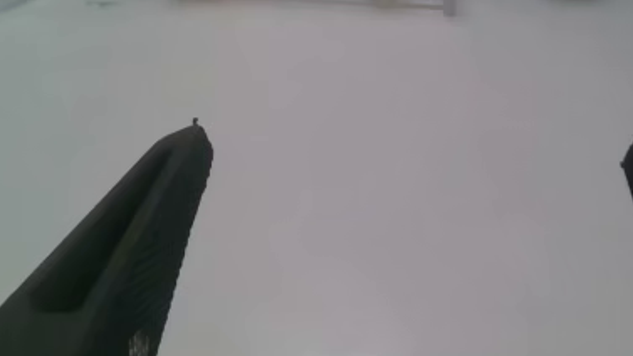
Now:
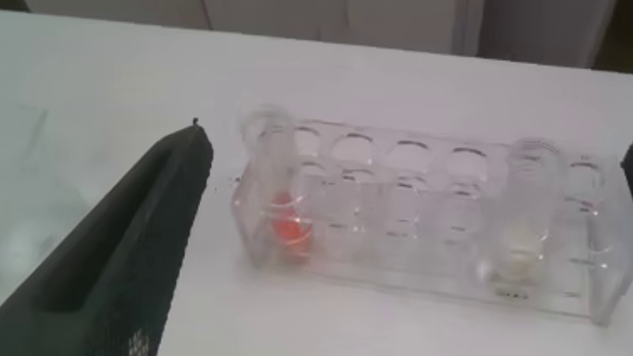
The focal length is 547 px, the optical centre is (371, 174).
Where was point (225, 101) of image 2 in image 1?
out of view
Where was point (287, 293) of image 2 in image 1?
[210, 12]
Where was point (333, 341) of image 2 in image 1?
[248, 30]
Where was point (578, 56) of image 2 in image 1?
hidden
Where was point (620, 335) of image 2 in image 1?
[464, 19]
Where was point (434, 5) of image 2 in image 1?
out of view
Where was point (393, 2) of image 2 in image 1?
out of view
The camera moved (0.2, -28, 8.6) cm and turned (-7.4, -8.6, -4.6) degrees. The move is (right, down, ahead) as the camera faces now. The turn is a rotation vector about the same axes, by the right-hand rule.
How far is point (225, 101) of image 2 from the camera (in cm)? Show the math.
Same point in image 1: out of view, so can't triangulate
Estimated depth ≈ 47.4 cm
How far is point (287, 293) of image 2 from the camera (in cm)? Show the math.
Same point in image 1: (210, 12)
Lens distortion: small
With the camera's turn undone = (210, 12) rotated by (7.4, 8.6, 4.6) degrees = (307, -72)
Shift in y = -72 - 293 = -365 px
Pixels from centre = -72 - 174 = -246 px
Depth = (focal length · move down - pixels from centre · move ahead) / shift = (547 · (-28) - (-246) · 8.6) / (-365) = (-15316 - (-2115.6)) / (-365) = -13200.4 / (-365) = 36.2 cm
